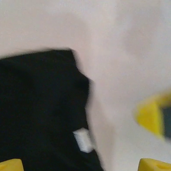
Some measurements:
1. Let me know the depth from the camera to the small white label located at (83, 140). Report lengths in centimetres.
22.2 cm
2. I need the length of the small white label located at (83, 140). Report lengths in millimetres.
32 mm
